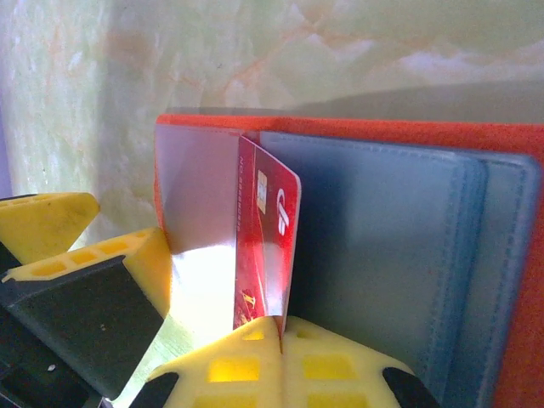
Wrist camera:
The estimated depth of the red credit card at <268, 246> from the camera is 99 millimetres.
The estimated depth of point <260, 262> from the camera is 106 millimetres.
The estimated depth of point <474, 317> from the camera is 65 millimetres.
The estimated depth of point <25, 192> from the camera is 394 millimetres.
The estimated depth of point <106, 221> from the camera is 223 millimetres.
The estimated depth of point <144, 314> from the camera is 133 millimetres.
